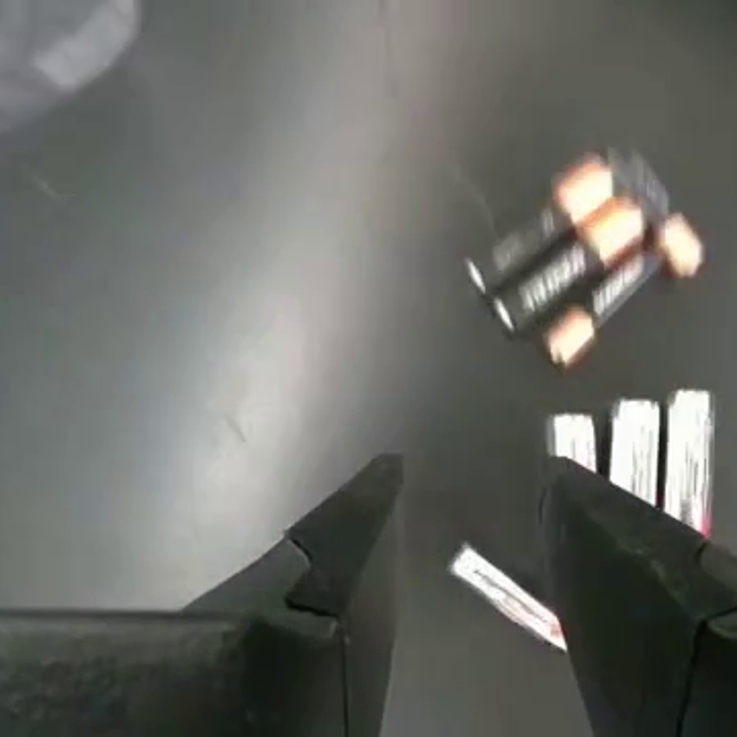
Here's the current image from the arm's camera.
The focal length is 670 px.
For a straight-on approach to the dark battery at (611, 234), what lateral and vertical repositioning does the gripper need first?
(A) 4.8 cm left; 2.8 cm down
(B) 4.8 cm right; 2.8 cm down
(C) 4.8 cm right; 2.8 cm up
(D) 4.8 cm left; 2.8 cm up
(C)

How far do I need to slide sideways to line up with the silvery-white battery at (637, 416)?
(A) 5.7 cm right
(B) 5.7 cm left
(A)

How far does the camera sit from the dark battery at (611, 234)?
(A) 31.7 cm
(B) 19.2 cm
(B)

Robot, how far forward along the gripper's axis is the silvery-white battery at (637, 416) from your fingertips?
(A) 3.9 cm
(B) 8.3 cm
(B)

